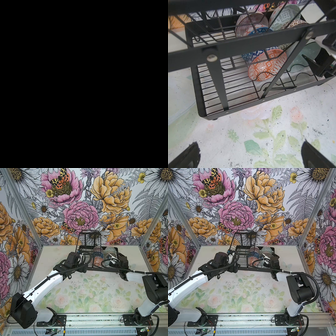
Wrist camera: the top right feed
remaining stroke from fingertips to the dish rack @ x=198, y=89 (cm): 18.2
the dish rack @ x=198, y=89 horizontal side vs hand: left
